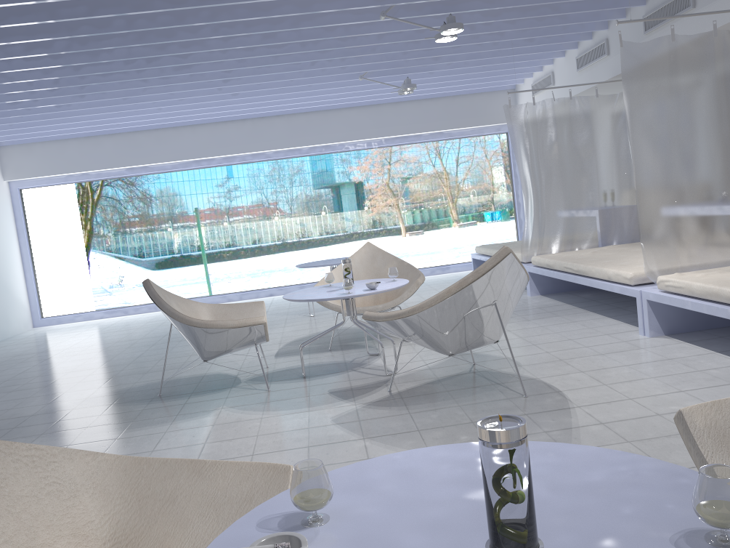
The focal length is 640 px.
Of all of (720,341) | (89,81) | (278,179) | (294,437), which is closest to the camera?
(294,437)

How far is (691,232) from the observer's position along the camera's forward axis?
4.10 m

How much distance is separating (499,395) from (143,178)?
8.55 metres

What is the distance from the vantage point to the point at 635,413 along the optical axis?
2.80 meters

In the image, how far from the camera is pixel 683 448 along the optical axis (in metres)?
2.38

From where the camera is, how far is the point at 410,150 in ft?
35.1

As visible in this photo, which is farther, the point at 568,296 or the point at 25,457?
the point at 568,296

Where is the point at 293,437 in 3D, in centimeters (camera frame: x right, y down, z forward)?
(-34, 77, 303)

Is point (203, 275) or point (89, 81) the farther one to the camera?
point (203, 275)

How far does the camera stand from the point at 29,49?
15.6 feet

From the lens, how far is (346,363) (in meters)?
4.42

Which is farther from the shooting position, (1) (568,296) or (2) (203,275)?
(2) (203,275)

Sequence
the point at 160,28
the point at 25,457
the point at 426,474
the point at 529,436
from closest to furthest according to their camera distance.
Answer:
the point at 426,474, the point at 25,457, the point at 529,436, the point at 160,28

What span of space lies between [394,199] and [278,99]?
353 centimetres

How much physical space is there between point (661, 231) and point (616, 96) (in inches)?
105

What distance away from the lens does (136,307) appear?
8.93 metres

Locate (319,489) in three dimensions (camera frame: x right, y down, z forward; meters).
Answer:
(-0.07, 0.33, 0.98)

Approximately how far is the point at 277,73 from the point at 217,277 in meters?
5.02

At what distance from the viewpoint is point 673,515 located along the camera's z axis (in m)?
0.90

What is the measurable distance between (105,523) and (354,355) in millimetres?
3243

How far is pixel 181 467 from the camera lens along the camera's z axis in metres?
1.50

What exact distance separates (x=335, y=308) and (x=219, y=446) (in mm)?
1962

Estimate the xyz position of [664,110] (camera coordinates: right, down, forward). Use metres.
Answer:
(1.88, -1.02, 4.05)
